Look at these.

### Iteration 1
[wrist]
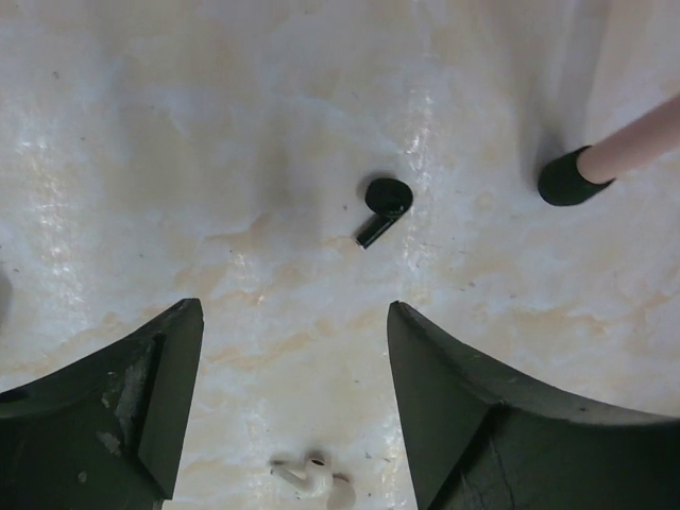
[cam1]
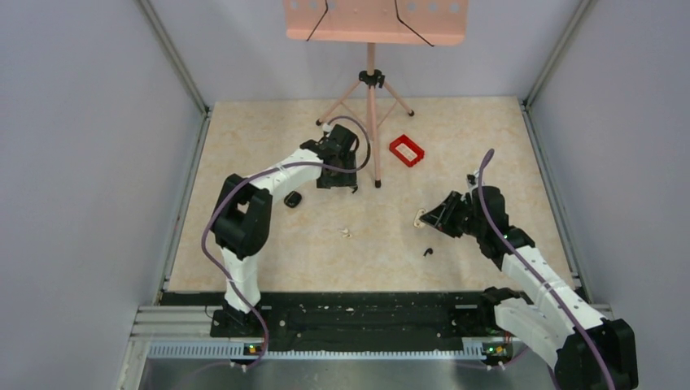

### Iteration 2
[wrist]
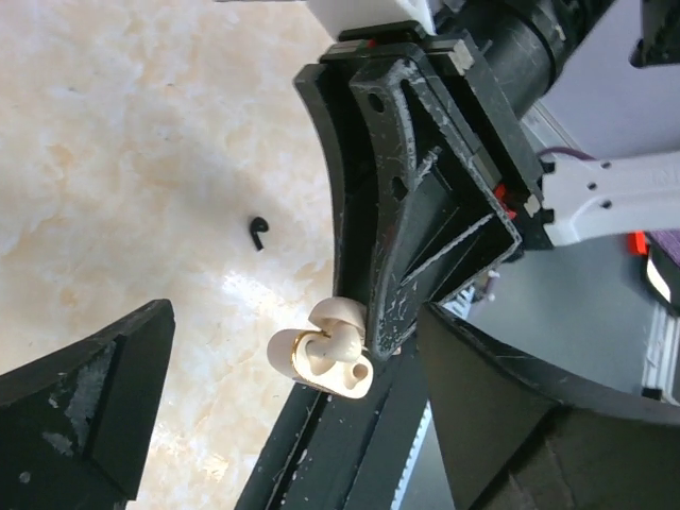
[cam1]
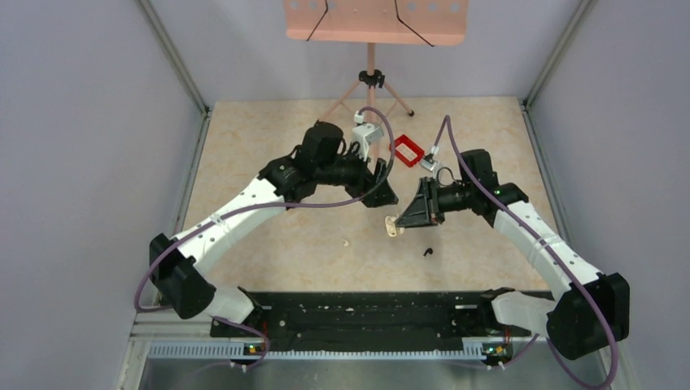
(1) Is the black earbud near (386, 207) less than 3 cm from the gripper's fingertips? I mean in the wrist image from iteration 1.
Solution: No
